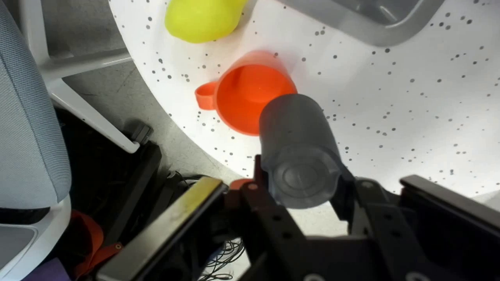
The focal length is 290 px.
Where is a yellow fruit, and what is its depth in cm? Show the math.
Location: (202, 20)
Edge pixels: (165, 21), (239, 21)
Apparent size = 239 - 165 = 74 px
Physical size ≈ 4.8 cm
Depth = focal length × physical size / apparent size = 290 × 4.8 / 74 = 18.8 cm
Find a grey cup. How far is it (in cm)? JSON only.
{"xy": [294, 128], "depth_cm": 15.2}
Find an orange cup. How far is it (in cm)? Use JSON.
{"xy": [250, 92], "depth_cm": 23.3}
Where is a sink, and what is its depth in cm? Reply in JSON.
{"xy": [384, 35], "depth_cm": 19.8}
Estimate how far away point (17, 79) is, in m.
0.372
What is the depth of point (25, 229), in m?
0.521
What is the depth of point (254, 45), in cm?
21.5
